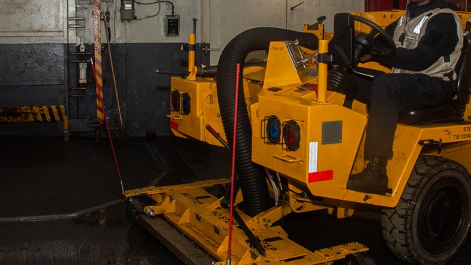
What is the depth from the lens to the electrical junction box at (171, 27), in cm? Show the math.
Edge pixels: (172, 14), (172, 36)
Physical size across the line of sight ≈ 35.6 cm
Size in pixels = 36 − 14 = 22 px
Focal length ≈ 640 px
Distance from the camera = focal length × physical size / size in pixels = 640 × 35.6 / 22 = 1035.6 cm
